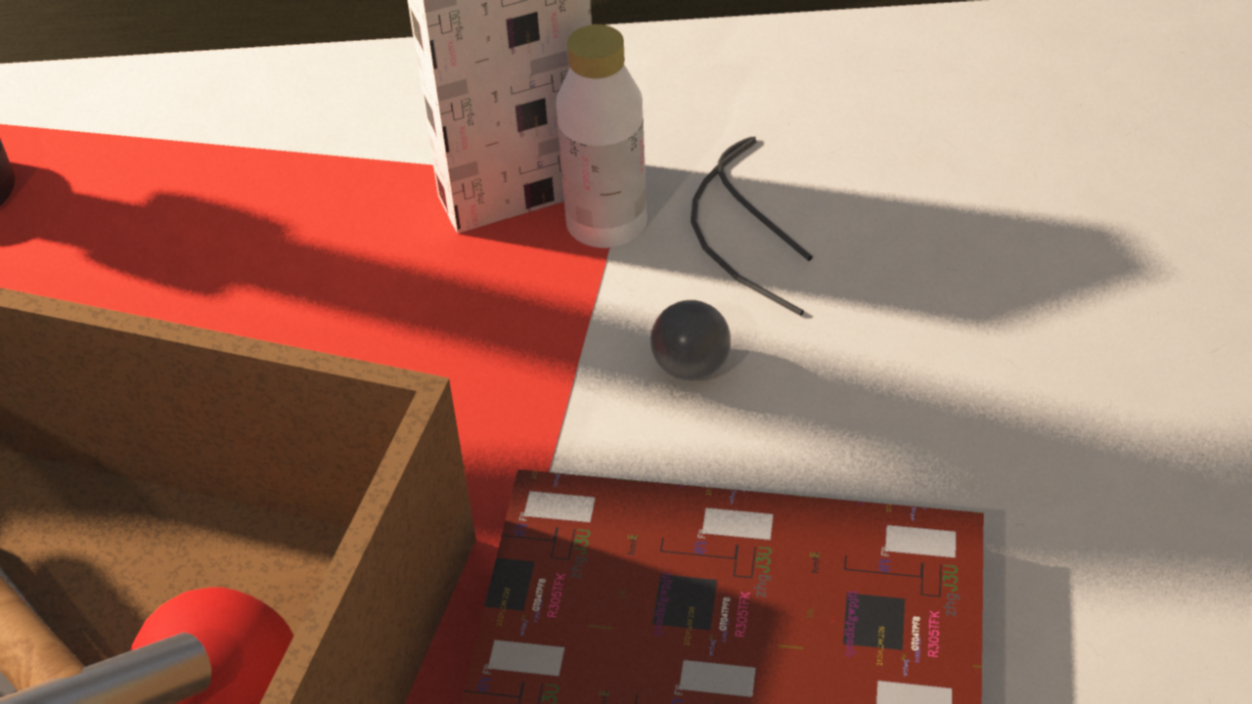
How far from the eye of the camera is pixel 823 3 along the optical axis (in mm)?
2330

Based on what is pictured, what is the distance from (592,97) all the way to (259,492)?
270 mm

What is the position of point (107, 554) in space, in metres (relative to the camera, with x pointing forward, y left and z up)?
(0.857, 0.256, -0.100)

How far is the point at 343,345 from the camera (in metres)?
0.952

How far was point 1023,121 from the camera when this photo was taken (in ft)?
3.480

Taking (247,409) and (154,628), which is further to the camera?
(247,409)

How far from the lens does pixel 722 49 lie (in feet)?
3.677

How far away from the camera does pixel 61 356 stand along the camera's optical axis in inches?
32.58

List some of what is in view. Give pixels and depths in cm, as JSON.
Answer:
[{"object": "ball", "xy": [691, 339], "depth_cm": 89.5}]

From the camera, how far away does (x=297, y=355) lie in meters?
0.783

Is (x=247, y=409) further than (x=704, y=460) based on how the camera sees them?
No

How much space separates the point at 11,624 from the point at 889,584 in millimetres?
382

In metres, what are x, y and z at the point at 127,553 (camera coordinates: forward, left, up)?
(0.857, 0.246, -0.100)

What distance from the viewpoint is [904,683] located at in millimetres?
765

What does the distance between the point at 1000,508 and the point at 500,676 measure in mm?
265

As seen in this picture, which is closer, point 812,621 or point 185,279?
point 812,621

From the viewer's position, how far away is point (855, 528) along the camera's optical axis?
823 millimetres

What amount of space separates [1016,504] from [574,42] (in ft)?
1.086
